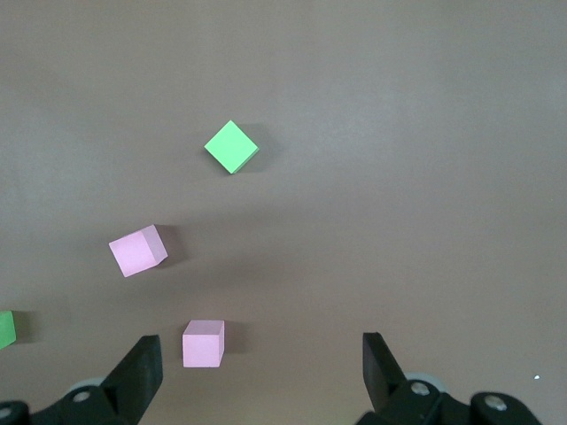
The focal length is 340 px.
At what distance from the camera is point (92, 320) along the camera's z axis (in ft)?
2.101

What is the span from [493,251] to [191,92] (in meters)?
0.611

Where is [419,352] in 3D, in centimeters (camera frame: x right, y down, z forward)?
(25.6, 26.7, 65.3)

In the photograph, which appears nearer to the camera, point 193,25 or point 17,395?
point 193,25

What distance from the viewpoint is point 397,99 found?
58.9cm

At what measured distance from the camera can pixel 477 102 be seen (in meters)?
0.589

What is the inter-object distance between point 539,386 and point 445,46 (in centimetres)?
66.8

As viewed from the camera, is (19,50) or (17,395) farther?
(17,395)

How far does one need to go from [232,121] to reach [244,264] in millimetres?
253

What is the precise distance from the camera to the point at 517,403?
9.5 cm

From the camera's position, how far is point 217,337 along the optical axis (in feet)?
1.923

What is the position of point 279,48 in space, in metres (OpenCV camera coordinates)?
(-0.010, -0.280, 0.576)

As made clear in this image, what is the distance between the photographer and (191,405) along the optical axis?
2.182ft

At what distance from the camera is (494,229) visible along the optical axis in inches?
24.42

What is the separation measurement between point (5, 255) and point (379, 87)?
0.735 m

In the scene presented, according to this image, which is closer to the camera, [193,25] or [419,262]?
[193,25]

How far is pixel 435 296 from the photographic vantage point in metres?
0.638

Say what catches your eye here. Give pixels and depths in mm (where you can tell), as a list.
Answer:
- green block (7,328)
- pink blocks (204,343): 585 mm
